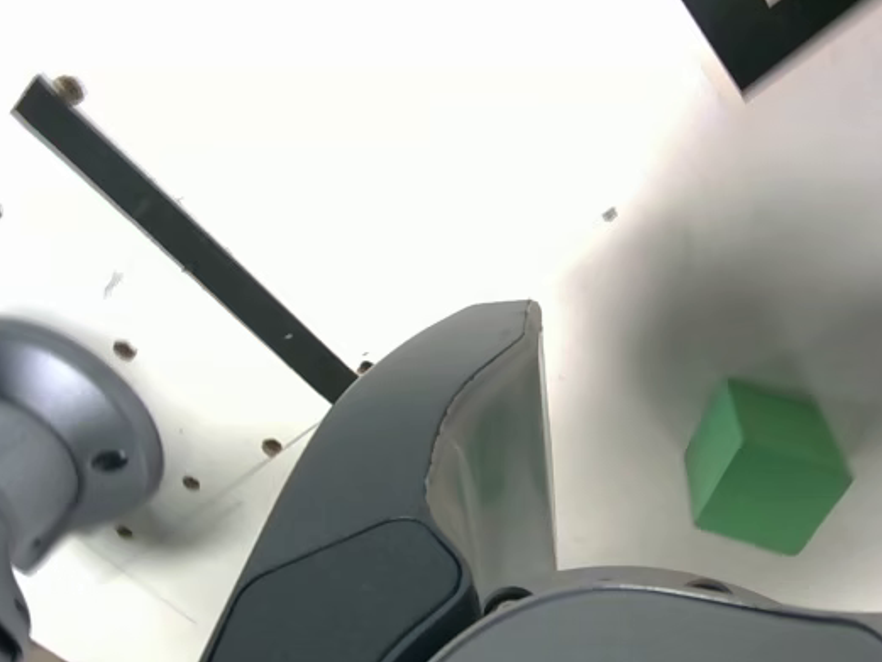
1. If a cloth is pulled across the picture starting from the right edge, which gets covered first: the straight black strip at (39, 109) or the green cube at (766, 468)?
the green cube
2. Which side of the green cube at (766, 468), left or right in the image, would need padding to protect it from a sideways knock against the straight black strip?
left
3. Trimming the image from the top edge downward, which of the green cube at (766, 468) or the straight black strip stays visible longer?
the green cube
